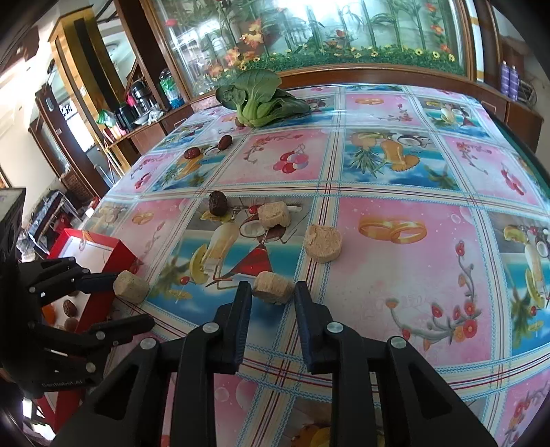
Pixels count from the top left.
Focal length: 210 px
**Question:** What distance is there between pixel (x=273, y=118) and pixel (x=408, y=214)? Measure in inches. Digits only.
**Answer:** 10.8

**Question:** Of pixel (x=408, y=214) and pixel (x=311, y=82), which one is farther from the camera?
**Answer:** pixel (x=311, y=82)

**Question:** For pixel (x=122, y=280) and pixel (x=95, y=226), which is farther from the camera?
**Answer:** pixel (x=95, y=226)

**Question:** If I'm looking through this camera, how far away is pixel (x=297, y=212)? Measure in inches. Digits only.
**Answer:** 6.9

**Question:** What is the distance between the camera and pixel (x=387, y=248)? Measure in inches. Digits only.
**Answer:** 5.2

